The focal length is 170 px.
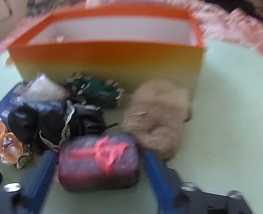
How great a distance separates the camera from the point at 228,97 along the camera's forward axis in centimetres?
24.9

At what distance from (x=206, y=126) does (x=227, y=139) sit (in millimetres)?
35

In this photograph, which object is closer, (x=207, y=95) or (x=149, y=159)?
(x=149, y=159)

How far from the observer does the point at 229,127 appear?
213 mm

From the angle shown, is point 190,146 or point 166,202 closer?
point 166,202

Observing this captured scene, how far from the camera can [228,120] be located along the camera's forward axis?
220mm

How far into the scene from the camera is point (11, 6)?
0.962 metres

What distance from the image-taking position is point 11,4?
954 mm

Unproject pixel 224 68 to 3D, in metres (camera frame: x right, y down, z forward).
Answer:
(0.188, -0.075, 0.300)

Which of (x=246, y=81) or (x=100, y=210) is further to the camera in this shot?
(x=246, y=81)

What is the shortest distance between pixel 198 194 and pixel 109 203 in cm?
11.1

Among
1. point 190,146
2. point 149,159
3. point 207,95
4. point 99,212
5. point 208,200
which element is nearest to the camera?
point 208,200

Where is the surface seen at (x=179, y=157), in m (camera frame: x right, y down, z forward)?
(0.058, 0.058, 0.188)

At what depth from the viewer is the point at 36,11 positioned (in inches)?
40.25

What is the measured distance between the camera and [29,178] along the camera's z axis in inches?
2.95

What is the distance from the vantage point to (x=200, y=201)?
0.222 ft

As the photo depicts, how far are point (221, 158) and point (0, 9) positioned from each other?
164.8 centimetres

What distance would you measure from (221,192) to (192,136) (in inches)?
3.20

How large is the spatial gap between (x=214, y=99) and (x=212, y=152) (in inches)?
3.66

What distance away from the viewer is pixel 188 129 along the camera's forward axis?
8.40 inches

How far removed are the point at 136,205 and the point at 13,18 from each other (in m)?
1.573

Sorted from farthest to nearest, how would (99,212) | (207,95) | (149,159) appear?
1. (207,95)
2. (99,212)
3. (149,159)

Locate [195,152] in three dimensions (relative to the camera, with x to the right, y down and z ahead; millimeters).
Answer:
(78, 54, 192)
